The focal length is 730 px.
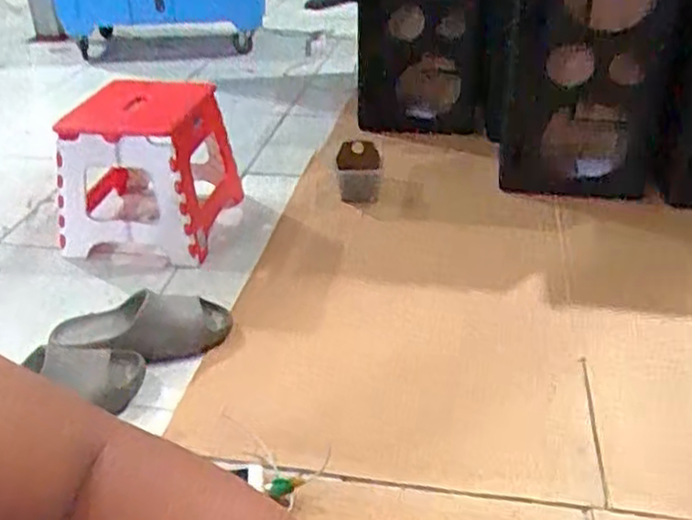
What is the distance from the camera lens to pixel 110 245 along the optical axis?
1344 mm

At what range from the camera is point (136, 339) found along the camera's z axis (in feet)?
3.738

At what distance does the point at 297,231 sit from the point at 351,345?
26.8 cm

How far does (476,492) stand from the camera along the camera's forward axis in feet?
2.908

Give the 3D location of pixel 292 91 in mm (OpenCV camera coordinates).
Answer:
(-143, -450, 1942)

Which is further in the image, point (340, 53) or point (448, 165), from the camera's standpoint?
point (340, 53)

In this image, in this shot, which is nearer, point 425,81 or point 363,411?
point 363,411

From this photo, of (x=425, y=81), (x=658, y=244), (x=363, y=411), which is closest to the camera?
(x=363, y=411)

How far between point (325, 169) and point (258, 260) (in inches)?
13.09

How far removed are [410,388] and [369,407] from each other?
0.079m

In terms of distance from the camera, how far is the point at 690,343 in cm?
114.4

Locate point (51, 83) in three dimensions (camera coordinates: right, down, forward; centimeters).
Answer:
(-77.8, -46.6, 192.8)

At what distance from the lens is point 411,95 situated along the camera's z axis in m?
1.733

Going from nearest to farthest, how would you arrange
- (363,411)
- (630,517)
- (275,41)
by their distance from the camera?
(630,517) < (363,411) < (275,41)

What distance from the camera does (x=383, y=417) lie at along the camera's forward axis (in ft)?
4.007

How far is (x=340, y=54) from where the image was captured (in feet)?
7.205

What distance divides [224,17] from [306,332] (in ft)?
4.878

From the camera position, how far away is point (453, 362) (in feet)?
3.942

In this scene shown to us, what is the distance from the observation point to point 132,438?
348mm

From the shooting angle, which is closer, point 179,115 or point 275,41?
point 179,115

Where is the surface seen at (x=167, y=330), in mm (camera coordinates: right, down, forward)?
(-279, 109, 1136)

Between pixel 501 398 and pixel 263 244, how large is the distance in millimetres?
538

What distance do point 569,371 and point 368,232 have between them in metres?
0.538
